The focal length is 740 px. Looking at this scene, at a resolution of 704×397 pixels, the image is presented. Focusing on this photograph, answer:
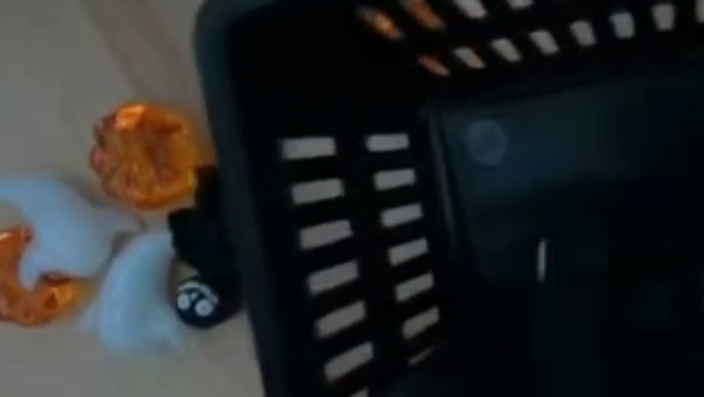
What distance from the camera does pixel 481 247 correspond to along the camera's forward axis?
148 mm

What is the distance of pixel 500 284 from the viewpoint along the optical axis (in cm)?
14.8

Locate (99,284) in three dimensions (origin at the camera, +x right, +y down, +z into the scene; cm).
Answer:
(-5.8, 2.0, 19.0)

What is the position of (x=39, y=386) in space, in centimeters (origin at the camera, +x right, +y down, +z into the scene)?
(-7.6, 4.7, 20.2)

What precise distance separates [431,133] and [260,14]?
54 mm

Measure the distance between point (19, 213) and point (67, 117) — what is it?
2.7 centimetres

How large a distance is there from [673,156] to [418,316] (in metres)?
0.06

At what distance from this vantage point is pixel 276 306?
11.0cm

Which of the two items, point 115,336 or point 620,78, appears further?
point 115,336

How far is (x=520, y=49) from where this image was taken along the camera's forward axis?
12.8 centimetres

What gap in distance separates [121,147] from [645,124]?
11.3 centimetres

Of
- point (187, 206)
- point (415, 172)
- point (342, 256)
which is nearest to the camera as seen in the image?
point (342, 256)

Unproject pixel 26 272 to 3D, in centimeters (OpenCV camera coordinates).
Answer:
(-7.3, 1.7, 19.0)

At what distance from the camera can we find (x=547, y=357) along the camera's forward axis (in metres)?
0.13

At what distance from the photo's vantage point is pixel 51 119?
194mm

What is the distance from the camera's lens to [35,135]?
0.20 meters

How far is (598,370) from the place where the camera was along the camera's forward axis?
5.02 inches

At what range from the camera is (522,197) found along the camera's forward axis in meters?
0.14

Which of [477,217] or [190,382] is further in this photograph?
[190,382]

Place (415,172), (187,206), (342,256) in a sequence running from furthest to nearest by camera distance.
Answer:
1. (187,206)
2. (415,172)
3. (342,256)

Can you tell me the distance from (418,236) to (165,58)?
7.5cm

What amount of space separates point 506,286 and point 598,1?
6.1 cm

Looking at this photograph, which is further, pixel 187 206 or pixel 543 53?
pixel 187 206
